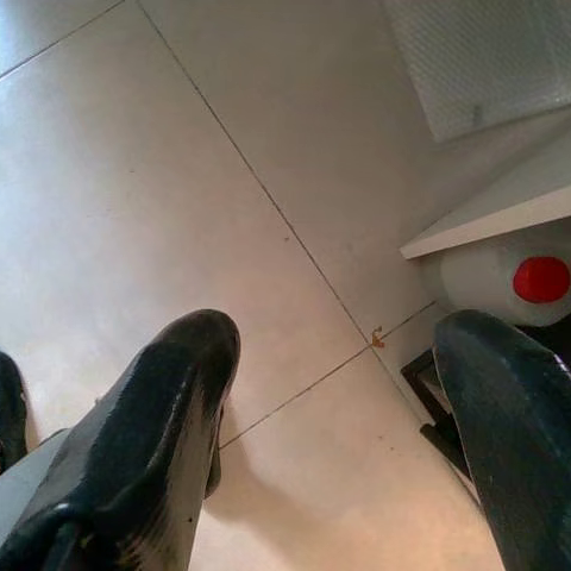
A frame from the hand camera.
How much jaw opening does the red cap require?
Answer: 55 millimeters
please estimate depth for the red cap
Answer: 475 millimeters
